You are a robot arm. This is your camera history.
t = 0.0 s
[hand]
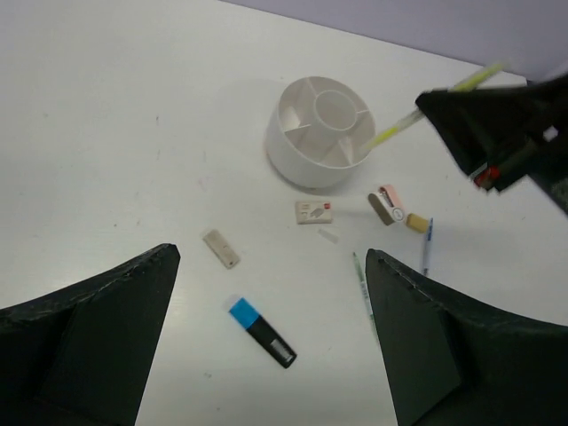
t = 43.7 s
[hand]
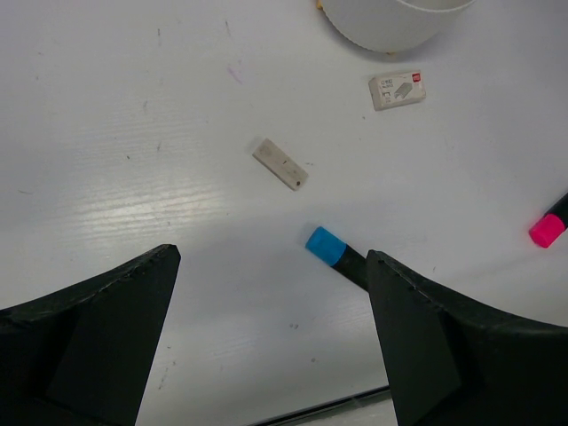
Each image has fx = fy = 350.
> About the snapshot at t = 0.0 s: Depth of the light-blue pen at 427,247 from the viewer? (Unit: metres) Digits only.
0.575
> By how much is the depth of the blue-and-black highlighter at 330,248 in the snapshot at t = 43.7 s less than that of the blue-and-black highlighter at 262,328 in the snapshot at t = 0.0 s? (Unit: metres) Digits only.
0.110
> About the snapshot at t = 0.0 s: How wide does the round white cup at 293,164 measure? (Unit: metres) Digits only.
0.145
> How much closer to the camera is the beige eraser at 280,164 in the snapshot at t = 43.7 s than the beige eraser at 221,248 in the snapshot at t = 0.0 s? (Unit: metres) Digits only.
0.128
